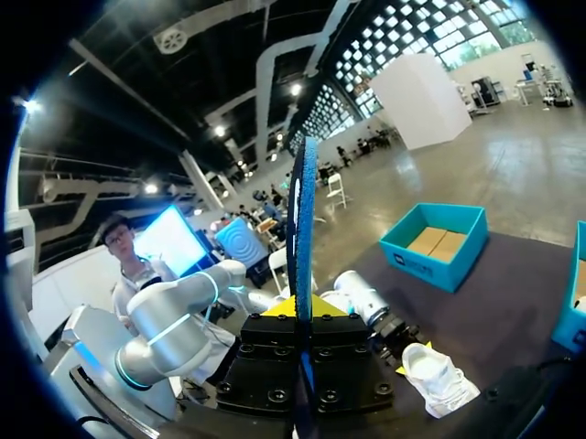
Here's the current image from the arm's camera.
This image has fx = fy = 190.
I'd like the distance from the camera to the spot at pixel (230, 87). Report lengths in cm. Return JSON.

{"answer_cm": 424}

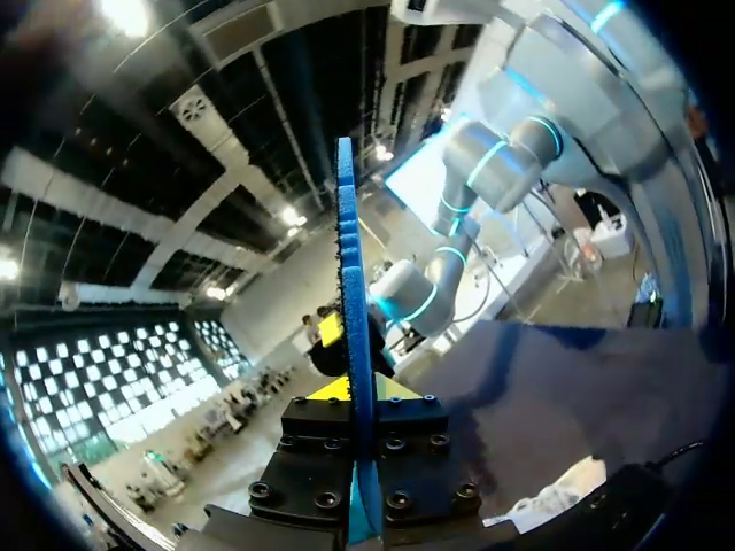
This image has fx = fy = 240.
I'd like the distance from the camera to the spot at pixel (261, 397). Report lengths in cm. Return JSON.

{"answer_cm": 739}

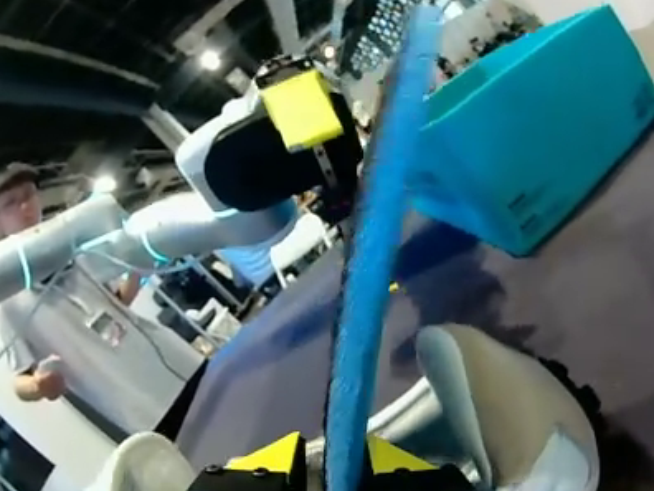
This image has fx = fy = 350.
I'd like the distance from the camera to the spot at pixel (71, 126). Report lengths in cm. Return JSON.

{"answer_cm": 460}

